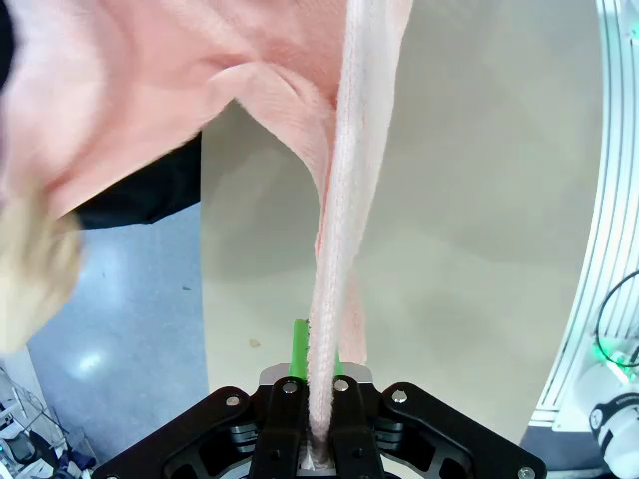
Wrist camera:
**Question:** the point at x=66, y=354 further than 4.2 m from cam
**Answer:** No

**Question:** Please tell me whether the point at x=60, y=411 or the point at x=571, y=449 is farther from the camera.
**Answer:** The point at x=60, y=411

**Question:** How far is the point at x=60, y=411 to the point at x=48, y=427?
**Answer:** 0.35 m

**Question:** Say which is more distant from the camera: the point at x=177, y=341 or the point at x=48, y=427.
**Answer:** The point at x=48, y=427

**Question:** Work out whether the point at x=601, y=431 or the point at x=79, y=428 is the more distant one.
**Answer:** The point at x=79, y=428

